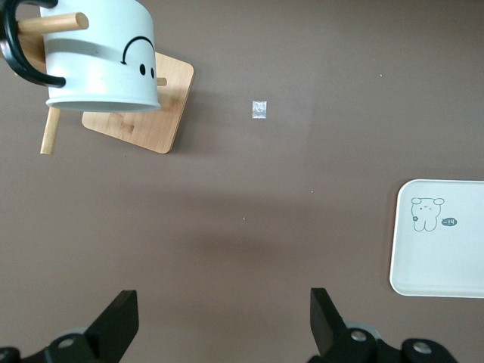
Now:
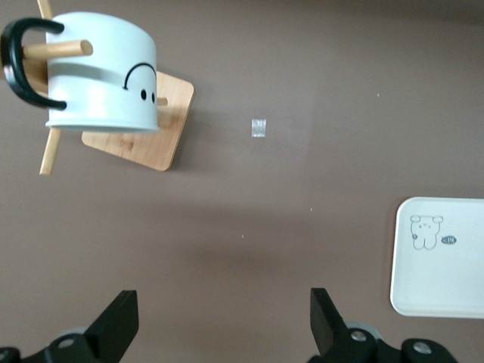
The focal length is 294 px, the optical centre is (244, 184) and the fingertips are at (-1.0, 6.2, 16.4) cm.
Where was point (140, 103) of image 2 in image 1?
[139, 78]
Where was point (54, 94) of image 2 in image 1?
[52, 71]
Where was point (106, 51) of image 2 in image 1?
[102, 26]
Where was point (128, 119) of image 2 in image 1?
[127, 94]
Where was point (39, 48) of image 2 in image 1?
[34, 22]
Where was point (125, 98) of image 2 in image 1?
[124, 73]
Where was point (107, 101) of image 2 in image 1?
[105, 77]
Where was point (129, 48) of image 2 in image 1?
[126, 22]
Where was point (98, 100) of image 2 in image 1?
[97, 75]
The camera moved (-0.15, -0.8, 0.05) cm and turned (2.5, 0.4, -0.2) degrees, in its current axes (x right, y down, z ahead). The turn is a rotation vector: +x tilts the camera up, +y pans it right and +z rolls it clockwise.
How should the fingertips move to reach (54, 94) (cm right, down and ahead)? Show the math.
In image 1: (52, 71)
Lens distortion: small, but the point shifts too little to triangulate reliably
Depth by eye ≈ 23.0 cm
Right of the camera ≈ -15.1 cm
Down from the camera ≈ -7.2 cm
Offset = (right, down, depth) - fingertips = (-15.1, -7.2, 23.0) - (-1.0, 6.2, 16.4) = (-14.1, -13.4, 6.6) cm
Is that point where the fingertips would close? no
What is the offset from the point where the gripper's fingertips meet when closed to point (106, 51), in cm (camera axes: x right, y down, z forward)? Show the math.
In image 1: (102, 26)
Lens distortion: small, but the point shifts too little to triangulate reliably
Depth by eye ≈ 22.6 cm
Right of the camera ≈ -10.7 cm
Down from the camera ≈ -10.4 cm
Offset = (right, down, depth) - fingertips = (-10.7, -10.4, 22.6) - (-1.0, 6.2, 16.4) = (-9.7, -16.6, 6.2) cm
Is that point where the fingertips would close? no
